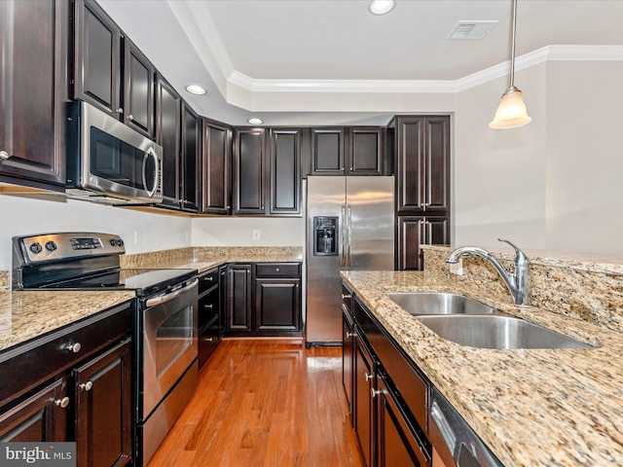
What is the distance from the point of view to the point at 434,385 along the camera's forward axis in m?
0.67

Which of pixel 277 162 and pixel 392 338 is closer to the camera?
pixel 392 338

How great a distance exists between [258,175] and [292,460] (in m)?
2.60

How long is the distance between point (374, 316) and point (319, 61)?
2254mm

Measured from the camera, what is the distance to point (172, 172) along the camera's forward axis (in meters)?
2.50

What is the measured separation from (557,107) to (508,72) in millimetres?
523

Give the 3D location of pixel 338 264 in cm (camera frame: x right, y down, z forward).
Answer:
(27, 31, 309)

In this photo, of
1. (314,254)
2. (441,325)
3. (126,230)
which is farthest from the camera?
(314,254)

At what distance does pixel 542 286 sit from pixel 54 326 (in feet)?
5.57

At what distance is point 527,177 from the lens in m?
2.56

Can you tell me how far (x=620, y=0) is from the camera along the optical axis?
1.95 m

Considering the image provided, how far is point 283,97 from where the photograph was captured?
2.96m

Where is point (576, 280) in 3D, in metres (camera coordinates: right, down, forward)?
(0.88, 0.16, 1.03)

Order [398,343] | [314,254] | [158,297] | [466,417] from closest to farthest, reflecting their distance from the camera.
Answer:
1. [466,417]
2. [398,343]
3. [158,297]
4. [314,254]

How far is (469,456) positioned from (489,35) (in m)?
2.78

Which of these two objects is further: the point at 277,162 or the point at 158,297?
the point at 277,162

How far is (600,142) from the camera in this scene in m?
2.45

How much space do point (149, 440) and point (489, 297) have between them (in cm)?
179

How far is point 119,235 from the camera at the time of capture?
7.40 ft

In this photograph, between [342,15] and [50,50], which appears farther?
[342,15]

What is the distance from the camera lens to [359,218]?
307 cm

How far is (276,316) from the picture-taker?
3.27 metres

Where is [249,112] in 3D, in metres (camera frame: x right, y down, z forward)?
(-0.60, -1.17, 2.97)
